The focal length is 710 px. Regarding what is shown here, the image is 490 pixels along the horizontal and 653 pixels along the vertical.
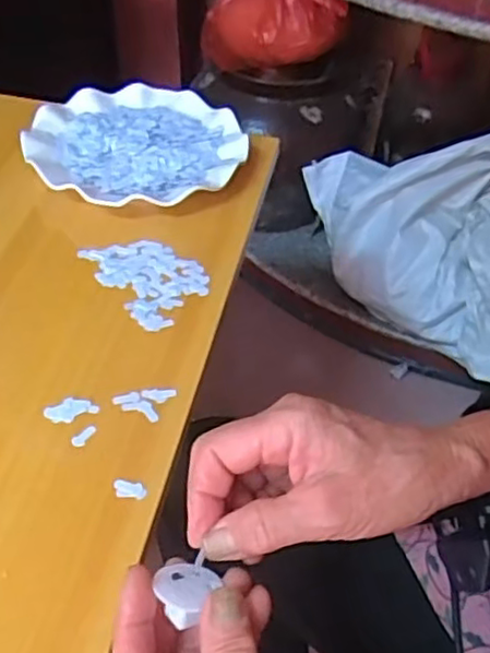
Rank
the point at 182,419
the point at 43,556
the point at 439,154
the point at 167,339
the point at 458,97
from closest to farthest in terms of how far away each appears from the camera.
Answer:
the point at 43,556
the point at 182,419
the point at 167,339
the point at 439,154
the point at 458,97

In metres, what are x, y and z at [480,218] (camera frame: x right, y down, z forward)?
(0.367, -0.163, 1.094)

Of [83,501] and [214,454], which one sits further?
[83,501]

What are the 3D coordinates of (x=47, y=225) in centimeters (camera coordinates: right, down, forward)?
(-15.6, -7.8, 59.5)

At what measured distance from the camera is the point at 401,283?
1.044 meters

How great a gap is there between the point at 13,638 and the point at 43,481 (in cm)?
9.2

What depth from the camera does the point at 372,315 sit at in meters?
1.152

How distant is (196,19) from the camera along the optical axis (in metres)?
1.311

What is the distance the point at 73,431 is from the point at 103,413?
0.022 m

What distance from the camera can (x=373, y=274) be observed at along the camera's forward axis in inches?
42.39

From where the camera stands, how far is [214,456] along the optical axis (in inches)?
12.57

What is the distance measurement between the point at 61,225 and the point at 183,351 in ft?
0.595

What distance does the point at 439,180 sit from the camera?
1.051 metres

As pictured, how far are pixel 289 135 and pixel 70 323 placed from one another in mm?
793

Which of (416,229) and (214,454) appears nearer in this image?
(214,454)

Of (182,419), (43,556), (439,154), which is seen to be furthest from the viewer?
(439,154)

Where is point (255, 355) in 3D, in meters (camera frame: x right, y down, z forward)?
(0.023, 0.060, 1.350)

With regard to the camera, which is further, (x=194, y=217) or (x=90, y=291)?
(x=194, y=217)

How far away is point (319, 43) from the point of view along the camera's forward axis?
1131mm

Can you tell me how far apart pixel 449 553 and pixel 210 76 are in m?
1.025

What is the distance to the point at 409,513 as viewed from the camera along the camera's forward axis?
307mm

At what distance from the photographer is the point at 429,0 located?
0.822 metres

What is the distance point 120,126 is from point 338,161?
1.847 ft
